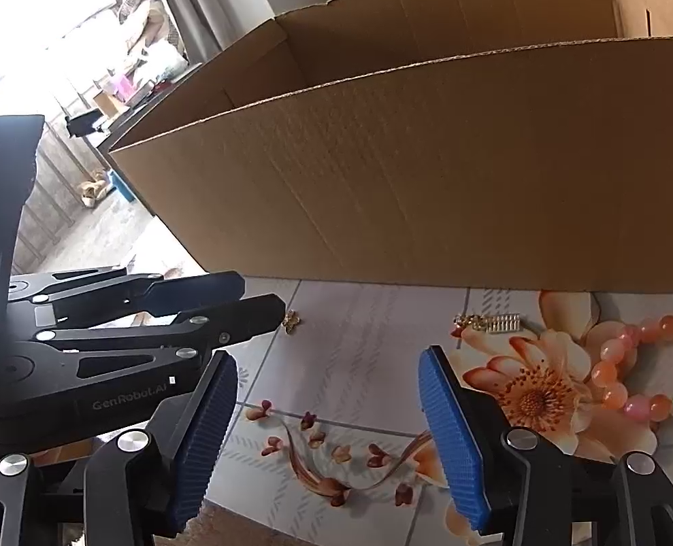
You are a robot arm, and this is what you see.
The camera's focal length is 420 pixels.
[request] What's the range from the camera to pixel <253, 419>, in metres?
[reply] It's roughly 0.191 metres from the lens.
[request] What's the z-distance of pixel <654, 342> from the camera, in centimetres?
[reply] Roughly 12.8 centimetres from the viewpoint.
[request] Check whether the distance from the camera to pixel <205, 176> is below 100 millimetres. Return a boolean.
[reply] False
